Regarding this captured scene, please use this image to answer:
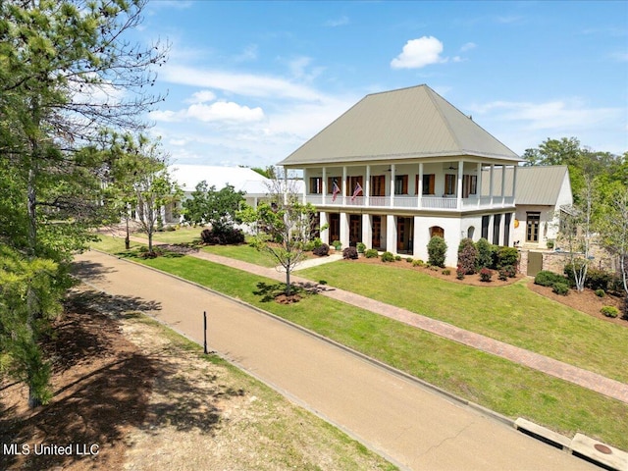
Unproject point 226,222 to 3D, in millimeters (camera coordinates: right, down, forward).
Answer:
(-7273, -1097, 32500)

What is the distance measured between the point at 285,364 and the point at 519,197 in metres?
32.0

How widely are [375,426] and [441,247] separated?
55.1ft

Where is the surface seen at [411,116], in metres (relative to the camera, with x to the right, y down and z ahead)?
(7.34, -8.97, 29.52)

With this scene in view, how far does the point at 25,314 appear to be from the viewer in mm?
7008

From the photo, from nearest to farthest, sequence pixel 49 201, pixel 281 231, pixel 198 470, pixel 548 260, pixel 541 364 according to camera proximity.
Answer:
pixel 198 470 < pixel 49 201 < pixel 541 364 < pixel 281 231 < pixel 548 260

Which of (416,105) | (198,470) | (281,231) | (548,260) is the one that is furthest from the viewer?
(416,105)

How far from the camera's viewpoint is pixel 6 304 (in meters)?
6.52

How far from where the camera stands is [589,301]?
19.9m

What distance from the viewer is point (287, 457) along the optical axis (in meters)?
7.98

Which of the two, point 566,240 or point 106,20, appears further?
point 566,240

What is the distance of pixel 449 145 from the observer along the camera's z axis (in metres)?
25.0

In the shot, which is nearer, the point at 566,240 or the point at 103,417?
the point at 103,417

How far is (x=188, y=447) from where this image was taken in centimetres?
785

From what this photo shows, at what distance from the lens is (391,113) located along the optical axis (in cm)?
3112

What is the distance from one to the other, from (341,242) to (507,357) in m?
17.7

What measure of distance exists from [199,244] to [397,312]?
19850 millimetres

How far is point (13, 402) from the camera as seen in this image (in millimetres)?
8844

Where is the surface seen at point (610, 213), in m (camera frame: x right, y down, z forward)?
(15.55, -1.16, 20.56)

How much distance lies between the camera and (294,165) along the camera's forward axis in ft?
108

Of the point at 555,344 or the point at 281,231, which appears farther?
the point at 281,231

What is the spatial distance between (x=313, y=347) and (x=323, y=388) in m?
2.86

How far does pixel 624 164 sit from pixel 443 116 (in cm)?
4192
